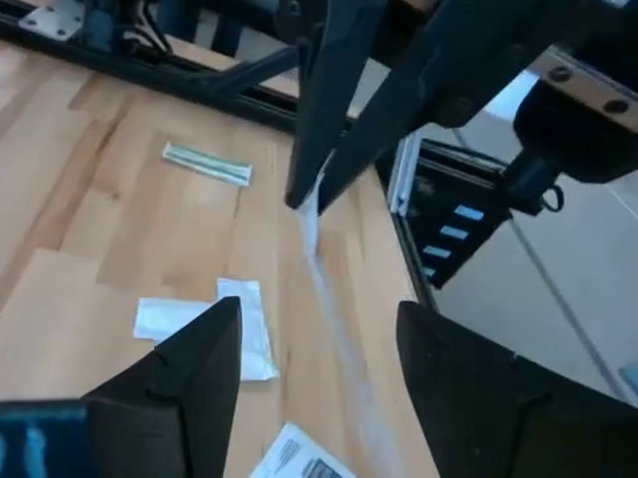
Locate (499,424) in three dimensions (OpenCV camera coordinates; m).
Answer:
(0.027, 0.028, 0.067)

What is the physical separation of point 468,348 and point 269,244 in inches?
12.19

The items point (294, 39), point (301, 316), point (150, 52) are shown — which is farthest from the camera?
point (150, 52)

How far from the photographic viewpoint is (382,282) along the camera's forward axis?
0.41m

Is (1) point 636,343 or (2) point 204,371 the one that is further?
(1) point 636,343

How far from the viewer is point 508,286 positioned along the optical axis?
7.263 feet

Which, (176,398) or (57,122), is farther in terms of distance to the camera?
(57,122)

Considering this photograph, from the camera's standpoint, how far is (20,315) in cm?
24.3

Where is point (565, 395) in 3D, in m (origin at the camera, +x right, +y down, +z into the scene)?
(0.036, 0.023, 0.065)

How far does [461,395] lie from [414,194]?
0.57m

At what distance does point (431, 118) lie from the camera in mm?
149

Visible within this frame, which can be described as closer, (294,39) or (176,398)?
(176,398)

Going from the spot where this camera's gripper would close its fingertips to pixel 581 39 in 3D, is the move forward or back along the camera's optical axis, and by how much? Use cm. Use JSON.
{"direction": "forward", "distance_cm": 2.2}

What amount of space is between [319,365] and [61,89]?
14.83 inches

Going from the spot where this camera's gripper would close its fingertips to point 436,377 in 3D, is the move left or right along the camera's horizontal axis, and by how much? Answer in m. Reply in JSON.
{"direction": "right", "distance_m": 0.022}

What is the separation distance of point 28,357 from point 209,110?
1.182ft

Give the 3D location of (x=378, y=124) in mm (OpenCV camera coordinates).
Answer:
(15, -29, 109)

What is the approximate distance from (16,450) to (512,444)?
0.206 feet

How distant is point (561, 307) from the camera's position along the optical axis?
7.484 feet

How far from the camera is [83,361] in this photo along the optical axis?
0.787 feet

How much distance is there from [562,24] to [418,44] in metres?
0.04

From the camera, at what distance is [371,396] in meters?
0.31

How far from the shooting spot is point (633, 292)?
2744 mm

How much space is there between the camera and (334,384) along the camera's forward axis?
11.96 inches

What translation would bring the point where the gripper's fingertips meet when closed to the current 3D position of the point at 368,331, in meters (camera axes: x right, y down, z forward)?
(0.039, 0.055, 0.245)

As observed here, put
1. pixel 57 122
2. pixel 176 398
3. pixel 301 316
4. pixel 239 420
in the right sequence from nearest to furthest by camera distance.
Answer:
pixel 176 398 < pixel 239 420 < pixel 301 316 < pixel 57 122

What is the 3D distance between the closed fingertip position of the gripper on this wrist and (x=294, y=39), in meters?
0.10
